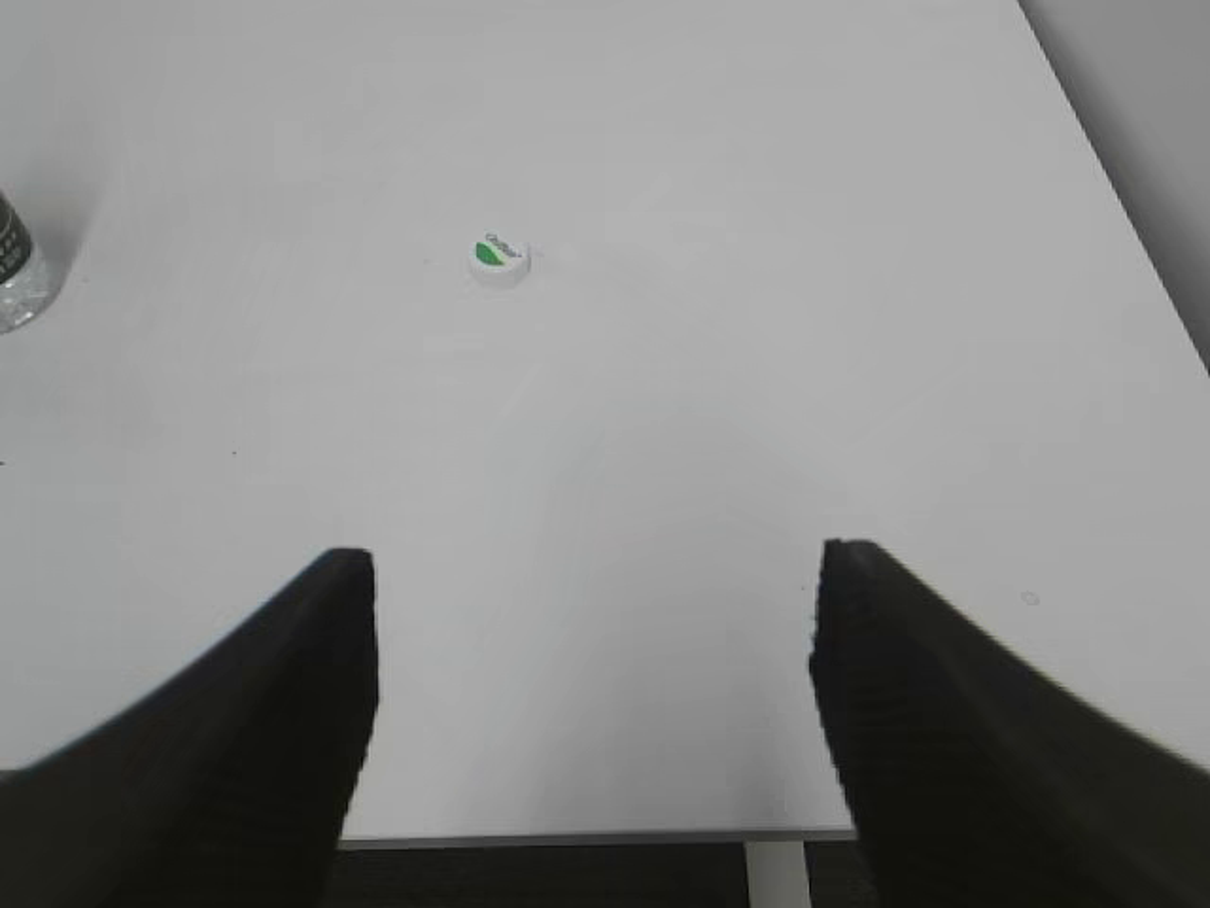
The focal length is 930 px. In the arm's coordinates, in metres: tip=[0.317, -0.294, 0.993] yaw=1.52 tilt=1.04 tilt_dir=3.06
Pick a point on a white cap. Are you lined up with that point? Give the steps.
White cap: at (498, 260)
Spot straight below the gripper: (553, 893)
Error right in the picture ≈ -0.032 m
Error up in the picture ≈ 0.284 m
Picture right, in the arm's axes = (cos(yaw), sin(yaw)) = (cos(1.52), sin(1.52)) = (0.051, 0.999)
Picture up, in the arm's axes = (-sin(yaw), cos(yaw)) = (-0.999, 0.051)
Move = error right × picture right + error up × picture up = -0.032 × (0.051, 0.999) + 0.284 × (-0.999, 0.051) = (-0.285, -0.017) m
New position = tip + move = (0.317, -0.294) + (-0.285, -0.017) = (0.032, -0.311) m
Distance to move = √((-0.285)² + (-0.017)²) = 0.286 m
Lined up (within 0.02 m)? 0.286 ≥ 0.02, so no
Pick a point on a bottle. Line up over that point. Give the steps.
Bottle: at (27, 288)
Spot straight below the gripper: (553, 893)
Error right in the picture ≈ -0.252 m
Error up in the picture ≈ 0.261 m
Picture right, in the arm's axes = (cos(yaw), sin(yaw)) = (cos(1.52), sin(1.52)) = (0.051, 0.999)
Picture up, in the arm's axes = (-sin(yaw), cos(yaw)) = (-0.999, 0.051)
Move = error right × picture right + error up × picture up = -0.252 × (0.051, 0.999) + 0.261 × (-0.999, 0.051) = (-0.274, -0.238) m
New position = tip + move = (0.317, -0.294) + (-0.274, -0.238) = (0.043, -0.532) m
Distance to move = √((-0.274)² + (-0.238)²) = 0.363 m
Lined up already (within 0.02 m)? 0.363 ≥ 0.02, so no
